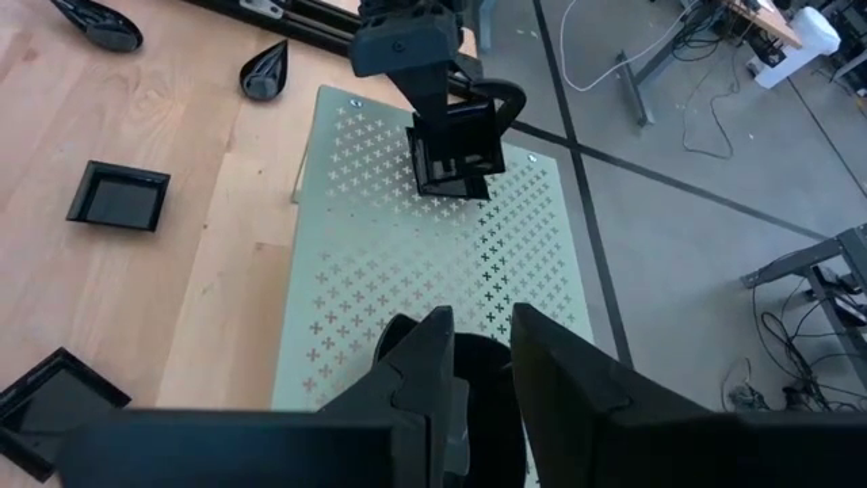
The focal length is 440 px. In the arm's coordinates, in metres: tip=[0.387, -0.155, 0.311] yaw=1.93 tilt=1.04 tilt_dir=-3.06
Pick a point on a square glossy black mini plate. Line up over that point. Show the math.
Square glossy black mini plate: pixel (118, 201)
Where the gripper would land: (280, 483)
Offset right in the picture ≈ -0.182 m
Offset up in the picture ≈ 0.204 m
Picture right, in the arm's axes = (cos(yaw), sin(yaw)) = (cos(1.93), sin(1.93)) = (-0.352, 0.936)
Picture up, in the arm's axes = (-sin(yaw), cos(yaw)) = (-0.936, -0.352)
Move = offset right · picture right + offset up · picture up = -0.182 · (-0.352, 0.936) + 0.204 · (-0.936, -0.352) = (-0.127, -0.242) m
Target = tip + move = (0.387, -0.155) + (-0.127, -0.242) = (0.260, -0.397) m
Length of the move = √((-0.127)² + (-0.242)²) = 0.273 m
Lined up before moving (within 0.02 m)? 0.273 ≥ 0.02, so no
